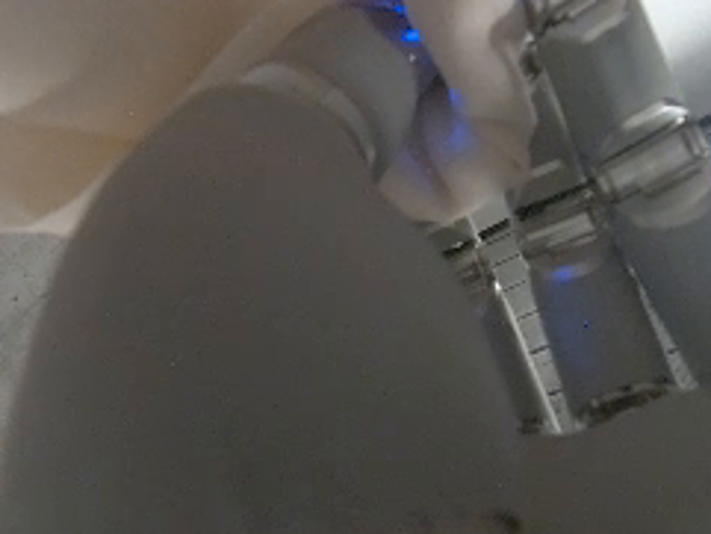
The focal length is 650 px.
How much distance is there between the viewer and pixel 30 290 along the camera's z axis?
1159 mm

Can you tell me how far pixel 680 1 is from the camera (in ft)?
7.27

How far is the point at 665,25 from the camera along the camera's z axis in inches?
88.95

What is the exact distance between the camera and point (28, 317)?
1.13m
